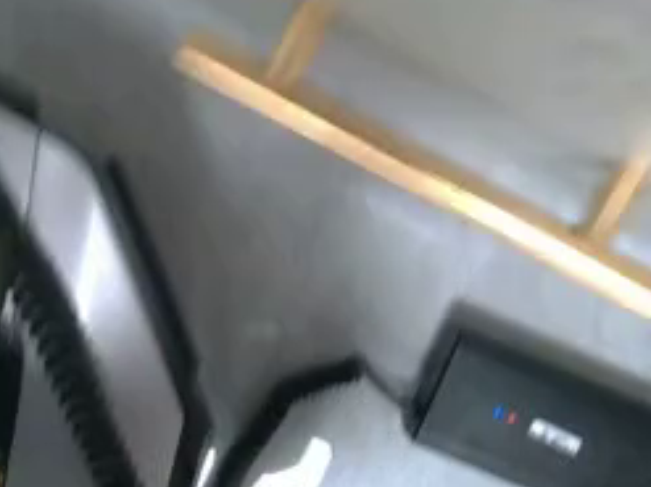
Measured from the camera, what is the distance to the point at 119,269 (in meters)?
0.44

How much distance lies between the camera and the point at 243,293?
68.2 centimetres

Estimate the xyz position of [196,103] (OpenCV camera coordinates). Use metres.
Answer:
(-0.100, -0.108, 0.663)

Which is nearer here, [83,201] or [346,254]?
[83,201]

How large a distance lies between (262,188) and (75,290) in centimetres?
26.2

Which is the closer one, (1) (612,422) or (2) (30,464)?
(2) (30,464)

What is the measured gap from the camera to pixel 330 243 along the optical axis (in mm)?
674

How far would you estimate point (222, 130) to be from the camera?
2.176ft

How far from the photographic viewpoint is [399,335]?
685 millimetres

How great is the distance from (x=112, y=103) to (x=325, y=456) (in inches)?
13.03

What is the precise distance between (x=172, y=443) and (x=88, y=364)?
6.5 cm

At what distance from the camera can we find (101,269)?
0.43 m

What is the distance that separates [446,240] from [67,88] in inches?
12.46

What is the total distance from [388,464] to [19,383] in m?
0.36

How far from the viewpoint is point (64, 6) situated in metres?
0.65

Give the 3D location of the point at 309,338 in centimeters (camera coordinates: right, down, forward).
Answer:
(-1.3, 7.6, 68.8)

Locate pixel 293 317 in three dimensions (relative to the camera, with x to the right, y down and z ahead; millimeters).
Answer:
(-26, 59, 684)

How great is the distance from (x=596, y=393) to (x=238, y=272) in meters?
0.29

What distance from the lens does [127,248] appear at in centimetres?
44.1

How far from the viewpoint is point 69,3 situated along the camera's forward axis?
0.65m
